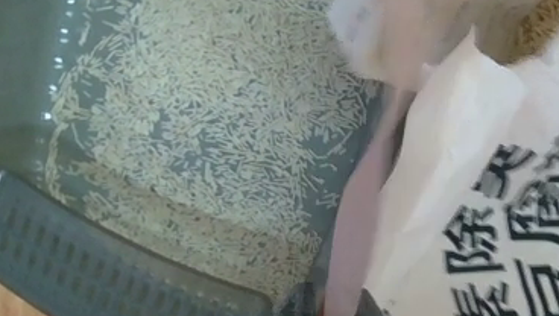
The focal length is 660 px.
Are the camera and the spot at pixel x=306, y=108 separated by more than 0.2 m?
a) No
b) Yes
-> b)
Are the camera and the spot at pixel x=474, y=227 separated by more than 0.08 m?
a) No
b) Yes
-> b)
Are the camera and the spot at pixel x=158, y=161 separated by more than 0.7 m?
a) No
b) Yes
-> a)
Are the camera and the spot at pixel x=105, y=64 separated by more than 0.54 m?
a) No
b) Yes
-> a)
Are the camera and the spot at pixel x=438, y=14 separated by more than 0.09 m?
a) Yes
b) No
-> a)
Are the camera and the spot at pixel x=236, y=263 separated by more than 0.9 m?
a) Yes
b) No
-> b)
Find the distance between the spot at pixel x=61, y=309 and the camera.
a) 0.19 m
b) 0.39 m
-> b)
